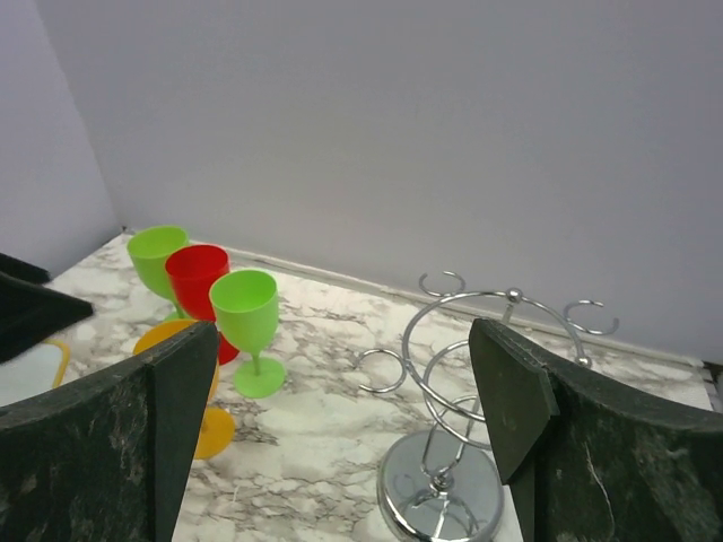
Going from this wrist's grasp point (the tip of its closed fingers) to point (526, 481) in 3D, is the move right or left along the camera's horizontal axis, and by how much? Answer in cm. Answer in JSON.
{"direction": "right", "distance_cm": 4.5}

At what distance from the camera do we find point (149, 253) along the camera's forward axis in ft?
2.151

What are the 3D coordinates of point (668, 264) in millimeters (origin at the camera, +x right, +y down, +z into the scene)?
(443, -12, 641)

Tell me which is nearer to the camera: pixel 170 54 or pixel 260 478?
pixel 260 478

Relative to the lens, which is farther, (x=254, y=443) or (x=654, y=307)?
(x=654, y=307)

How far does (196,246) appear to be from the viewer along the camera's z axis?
625 mm

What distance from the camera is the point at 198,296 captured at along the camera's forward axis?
0.584 m

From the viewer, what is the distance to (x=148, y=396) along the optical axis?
0.324 feet

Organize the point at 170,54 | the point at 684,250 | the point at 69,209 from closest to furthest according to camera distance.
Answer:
the point at 684,250
the point at 170,54
the point at 69,209

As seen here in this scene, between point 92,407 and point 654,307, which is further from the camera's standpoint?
point 654,307

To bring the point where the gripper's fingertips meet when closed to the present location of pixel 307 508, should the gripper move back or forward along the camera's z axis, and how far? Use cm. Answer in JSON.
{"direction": "forward", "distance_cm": 35.5}

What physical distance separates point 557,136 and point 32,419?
642 mm

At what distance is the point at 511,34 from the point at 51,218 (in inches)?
33.44

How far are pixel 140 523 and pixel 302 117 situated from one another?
676mm

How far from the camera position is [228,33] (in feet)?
2.161

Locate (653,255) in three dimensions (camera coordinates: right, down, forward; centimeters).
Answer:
(42.1, -2.5, 64.0)

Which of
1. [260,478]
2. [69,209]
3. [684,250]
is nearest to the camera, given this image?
[260,478]

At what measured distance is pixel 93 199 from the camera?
3.005 ft

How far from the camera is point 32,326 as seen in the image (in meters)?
0.322

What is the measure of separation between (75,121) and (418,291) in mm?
729

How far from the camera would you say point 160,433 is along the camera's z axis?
0.344ft

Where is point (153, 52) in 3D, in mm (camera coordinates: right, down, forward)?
(-344, -361, 720)

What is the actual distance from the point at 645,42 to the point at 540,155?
16.8 centimetres

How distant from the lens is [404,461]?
53.3 centimetres

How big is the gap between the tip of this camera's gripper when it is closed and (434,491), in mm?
431

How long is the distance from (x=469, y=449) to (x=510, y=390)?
0.480 metres

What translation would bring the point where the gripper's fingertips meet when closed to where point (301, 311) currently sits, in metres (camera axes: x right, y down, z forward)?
(-0.101, 0.047, 0.620)
